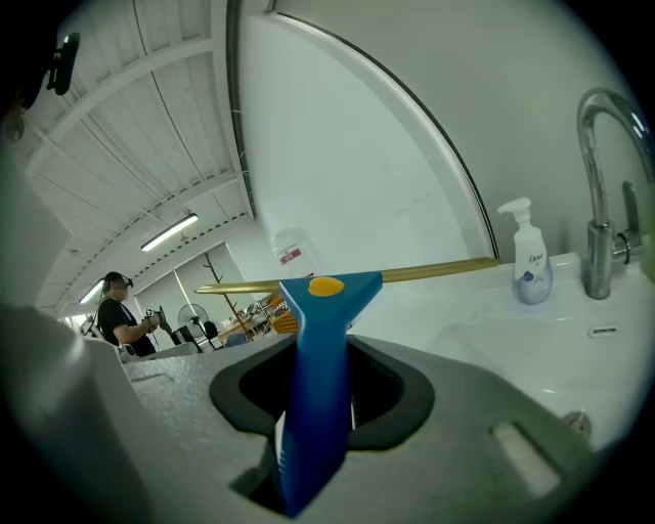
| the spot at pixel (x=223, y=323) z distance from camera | 3.5 metres |
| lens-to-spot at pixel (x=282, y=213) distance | 1.5 metres |
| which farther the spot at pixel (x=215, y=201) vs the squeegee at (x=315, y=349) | The spot at pixel (x=215, y=201) |
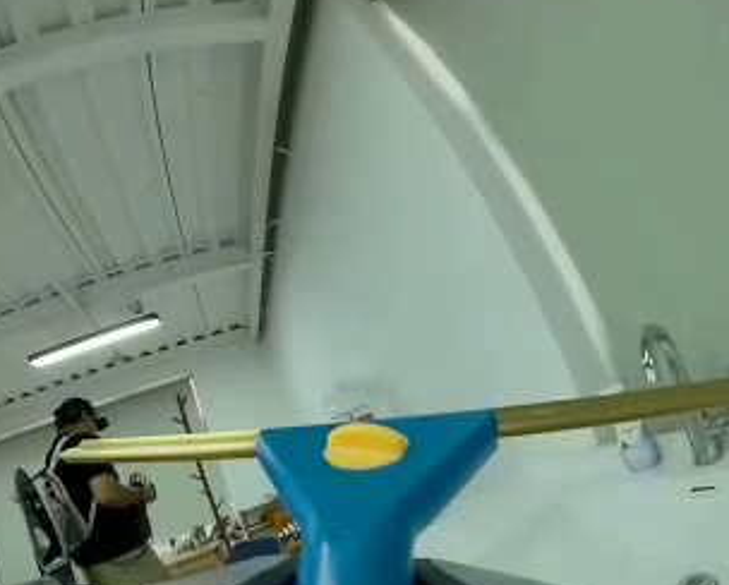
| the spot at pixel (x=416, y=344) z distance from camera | 1.4 metres |
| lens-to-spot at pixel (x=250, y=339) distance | 4.4 metres |
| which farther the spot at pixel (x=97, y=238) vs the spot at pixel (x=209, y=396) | The spot at pixel (x=209, y=396) |
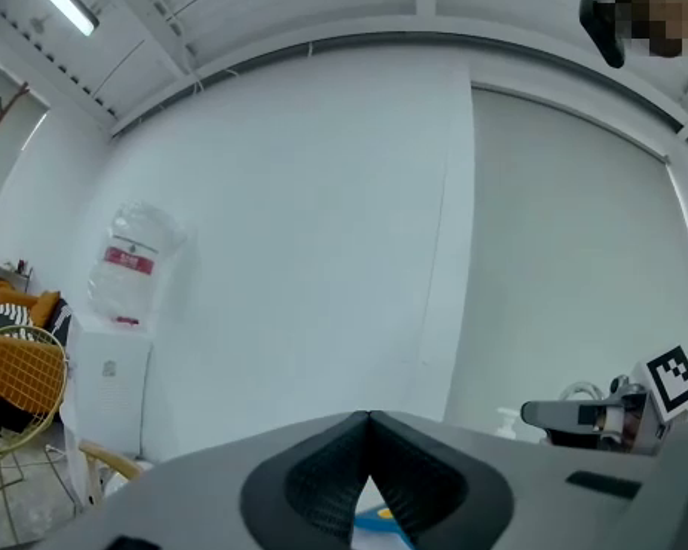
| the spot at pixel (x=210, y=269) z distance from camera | 0.8 metres |
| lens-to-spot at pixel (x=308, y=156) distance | 0.8 metres |
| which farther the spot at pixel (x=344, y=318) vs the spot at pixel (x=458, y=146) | The spot at pixel (x=458, y=146) |
